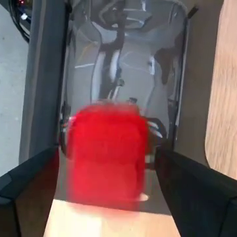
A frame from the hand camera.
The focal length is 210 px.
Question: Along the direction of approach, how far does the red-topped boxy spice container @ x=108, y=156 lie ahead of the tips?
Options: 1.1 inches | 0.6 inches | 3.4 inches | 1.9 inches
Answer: 1.1 inches

